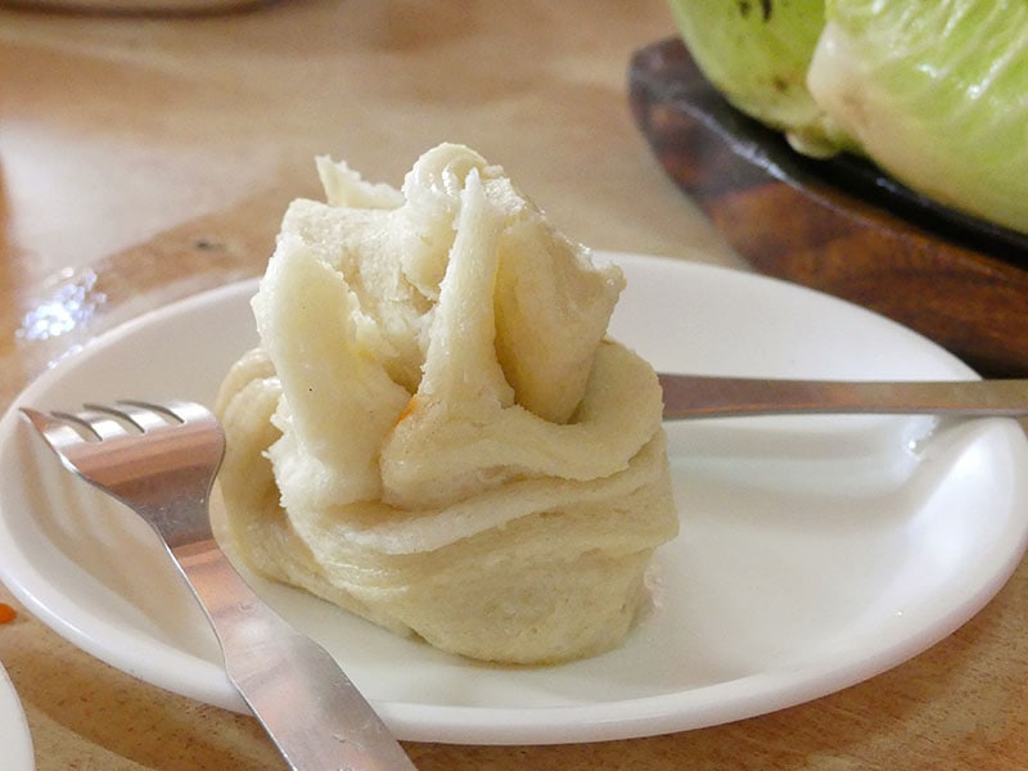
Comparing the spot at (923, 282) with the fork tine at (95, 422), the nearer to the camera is the fork tine at (95, 422).
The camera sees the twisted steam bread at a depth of 25.3 centimetres.
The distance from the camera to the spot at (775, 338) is 33.1 centimetres.
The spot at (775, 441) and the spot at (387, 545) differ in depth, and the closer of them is the spot at (387, 545).
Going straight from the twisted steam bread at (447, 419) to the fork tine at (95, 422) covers 5.9 centimetres.
